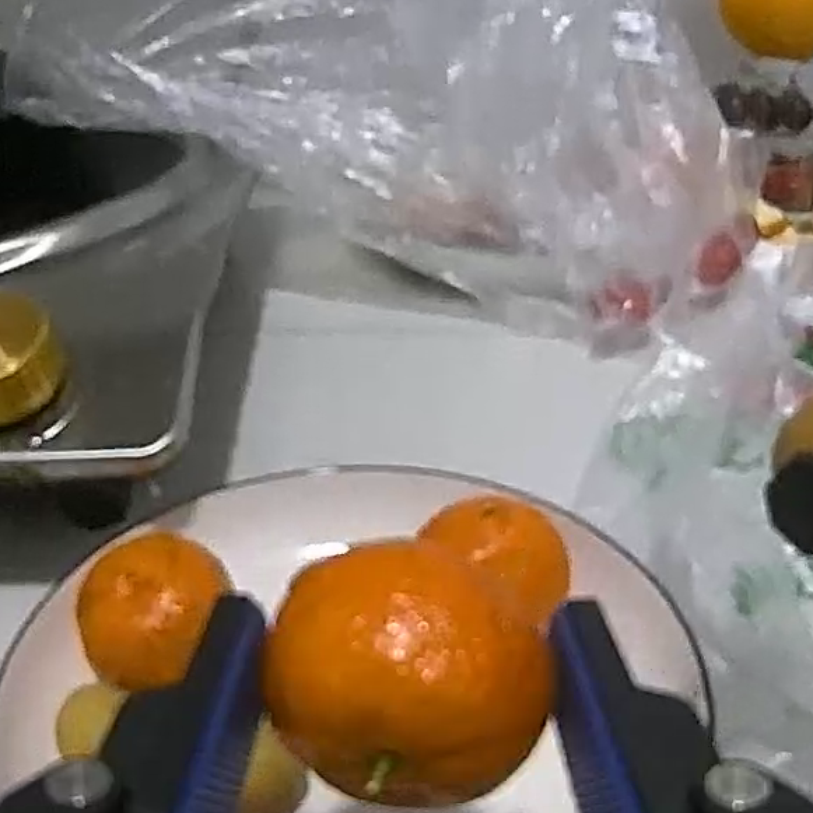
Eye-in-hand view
Q1. How many m is the large orange mandarin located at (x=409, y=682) from the camera along each axis? The axes are x right, y down, z forward; give signed x, y, z.
A1. (0.001, 0.033, 0.100)

